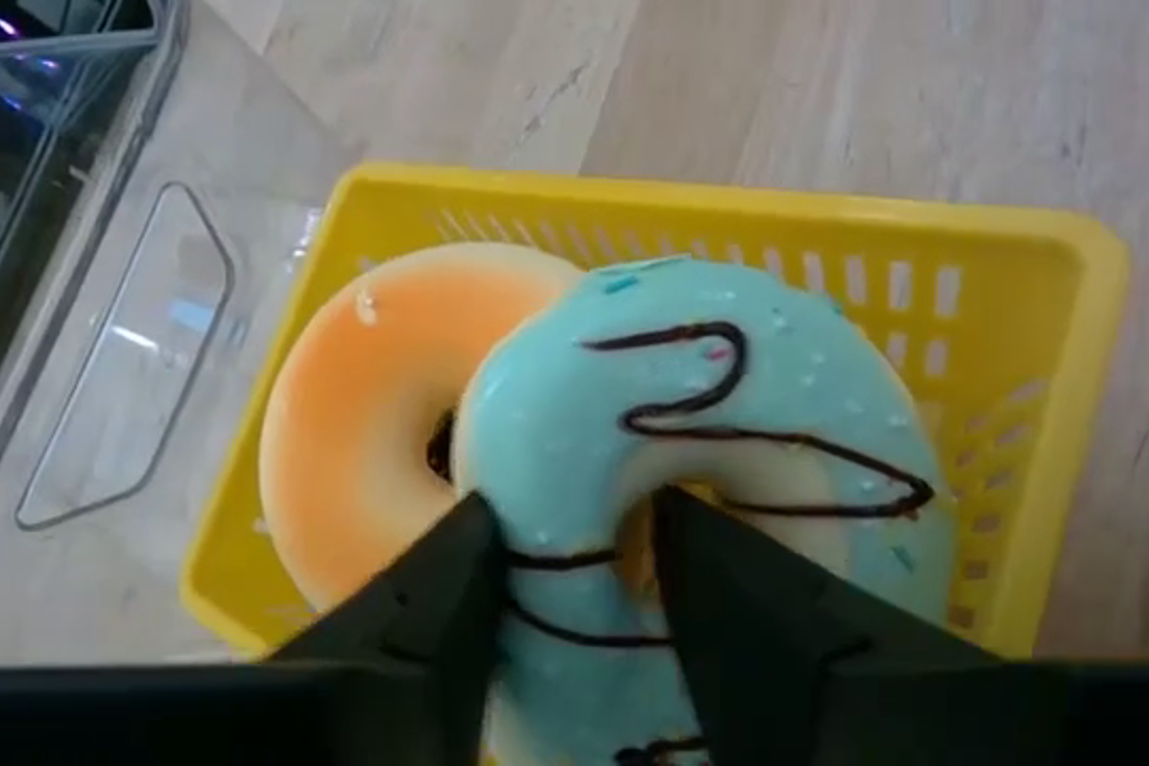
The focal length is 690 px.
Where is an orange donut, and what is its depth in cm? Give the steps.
Pixel: (364, 426)
Edge pixels: (290, 572), (473, 243)
Apparent size = sqrt((473 - 290)^2 + (572 - 243)^2) = 376 px
Physical size ≈ 7.1 cm
Depth = focal length * physical size / apparent size = 690 * 7.1 / 376 = 13.0 cm
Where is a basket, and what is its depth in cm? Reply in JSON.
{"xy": [1016, 235], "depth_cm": 9.4}
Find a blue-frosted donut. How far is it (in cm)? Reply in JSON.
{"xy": [718, 405], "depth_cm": 9.0}
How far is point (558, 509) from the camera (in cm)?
8.9
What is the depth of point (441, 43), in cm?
25.1
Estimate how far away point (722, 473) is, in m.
0.092
